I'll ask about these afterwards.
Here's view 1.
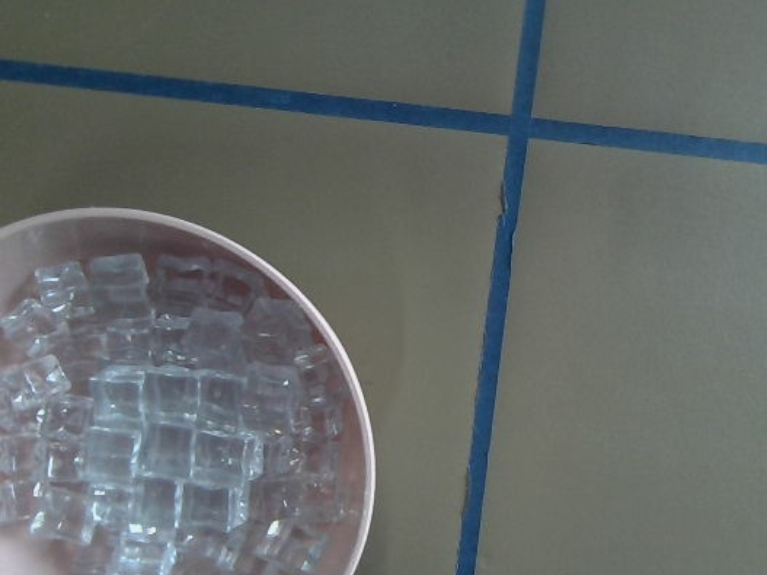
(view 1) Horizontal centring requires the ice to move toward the right.
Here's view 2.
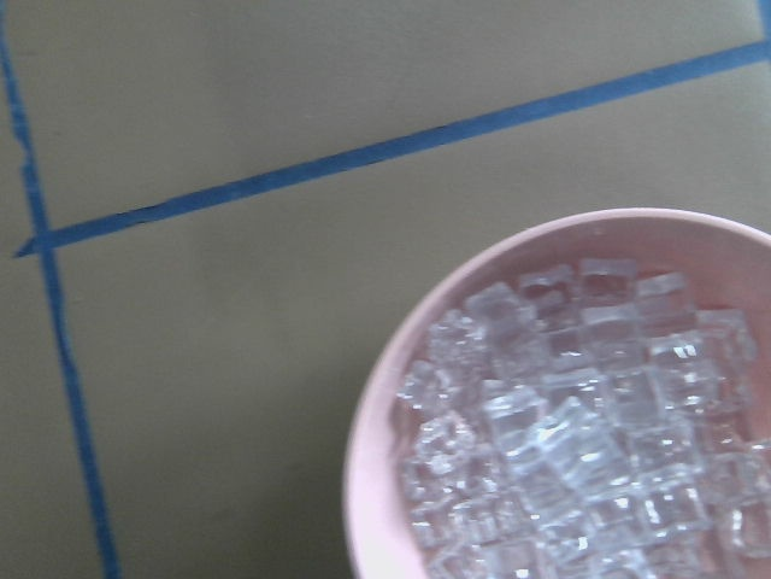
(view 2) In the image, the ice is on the right.
